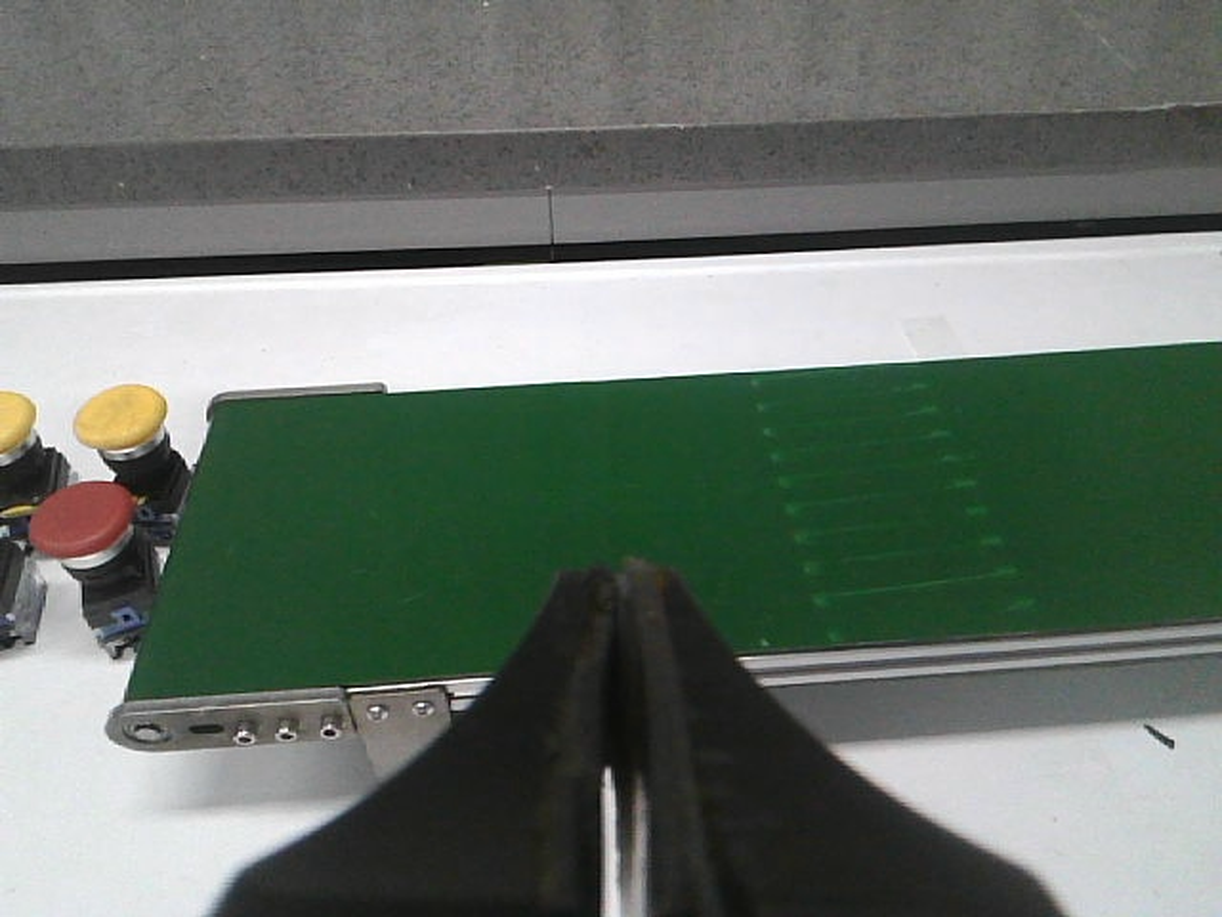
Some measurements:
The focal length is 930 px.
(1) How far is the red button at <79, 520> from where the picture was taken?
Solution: 36.9 cm
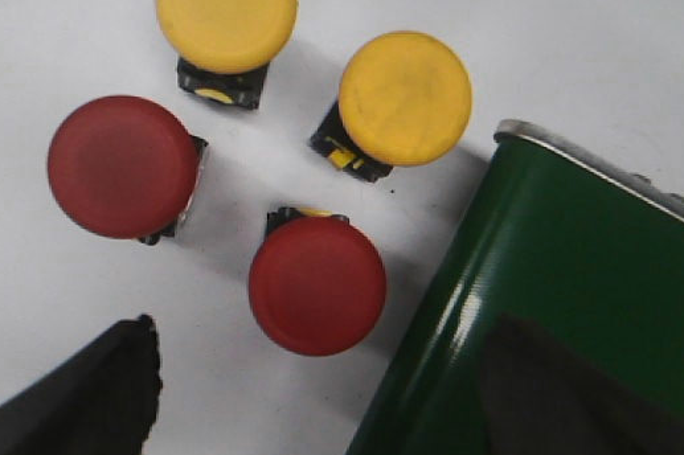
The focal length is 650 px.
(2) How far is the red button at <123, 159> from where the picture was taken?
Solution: 17.2 cm
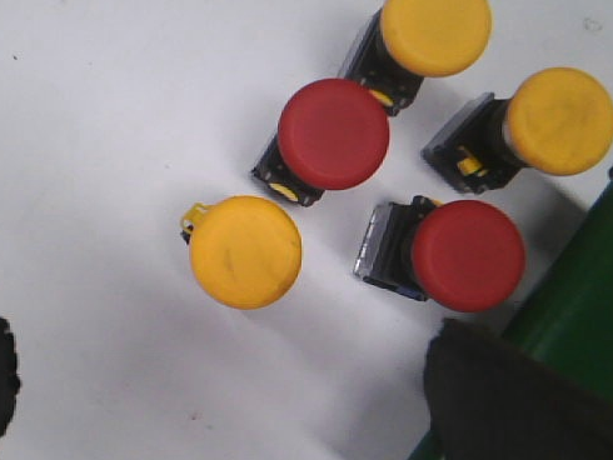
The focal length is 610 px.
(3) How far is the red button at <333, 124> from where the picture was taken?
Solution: 20.6 cm
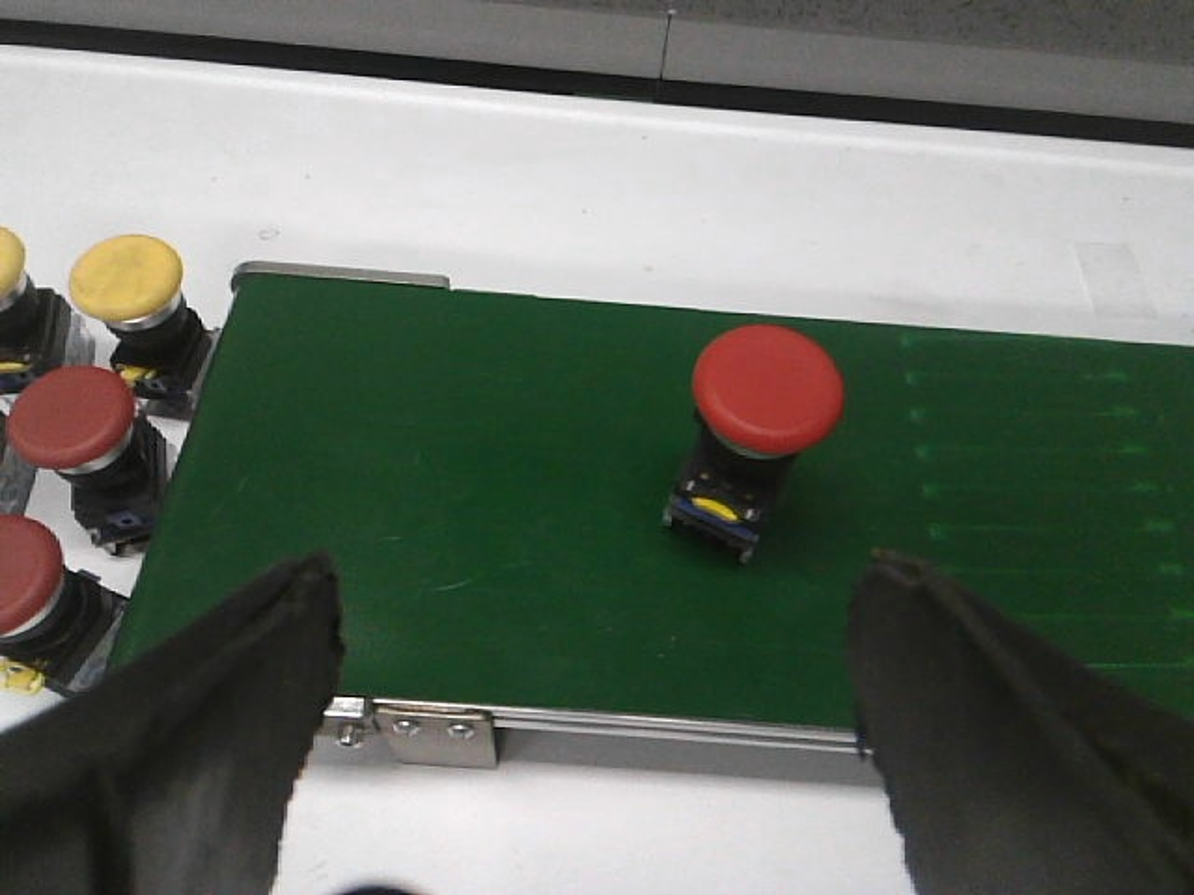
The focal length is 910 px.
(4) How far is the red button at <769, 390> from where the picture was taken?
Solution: 23.3 cm
